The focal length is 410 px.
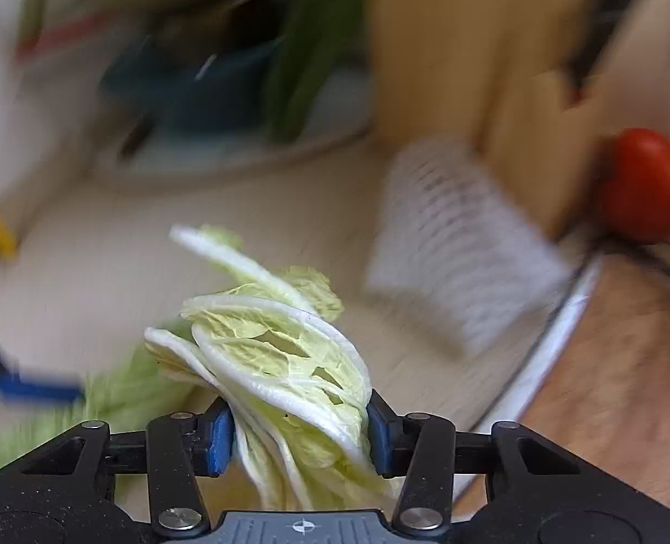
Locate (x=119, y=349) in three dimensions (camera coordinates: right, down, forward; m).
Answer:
(-0.139, 0.049, 0.235)

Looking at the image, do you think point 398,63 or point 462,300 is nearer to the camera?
point 462,300

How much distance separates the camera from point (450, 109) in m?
0.210

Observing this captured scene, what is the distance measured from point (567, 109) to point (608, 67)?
77mm

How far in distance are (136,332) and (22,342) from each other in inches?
4.85

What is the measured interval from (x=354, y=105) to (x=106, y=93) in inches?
8.37

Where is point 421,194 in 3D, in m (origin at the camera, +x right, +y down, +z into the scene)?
(0.040, -0.035, 0.182)

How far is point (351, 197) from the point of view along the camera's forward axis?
0.281 metres

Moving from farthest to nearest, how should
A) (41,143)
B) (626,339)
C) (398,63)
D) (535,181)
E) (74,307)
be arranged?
1. (41,143)
2. (74,307)
3. (398,63)
4. (535,181)
5. (626,339)

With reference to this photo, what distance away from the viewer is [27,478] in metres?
0.049

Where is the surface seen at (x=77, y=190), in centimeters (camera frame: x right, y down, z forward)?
(-27.0, -9.2, 36.7)

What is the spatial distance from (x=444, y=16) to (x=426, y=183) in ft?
0.287

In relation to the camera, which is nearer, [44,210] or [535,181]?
[535,181]

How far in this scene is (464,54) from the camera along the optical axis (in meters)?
0.175

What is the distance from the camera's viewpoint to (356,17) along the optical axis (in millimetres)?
214

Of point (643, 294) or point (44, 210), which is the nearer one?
point (643, 294)

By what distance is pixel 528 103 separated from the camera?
0.163m

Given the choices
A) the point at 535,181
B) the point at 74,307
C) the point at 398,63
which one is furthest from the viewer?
the point at 74,307

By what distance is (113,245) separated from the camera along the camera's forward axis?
0.297 meters

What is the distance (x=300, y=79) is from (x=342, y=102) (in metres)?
0.088

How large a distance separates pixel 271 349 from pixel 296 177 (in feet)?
0.708

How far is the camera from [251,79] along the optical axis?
26.9 centimetres

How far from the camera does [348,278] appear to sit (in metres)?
0.240
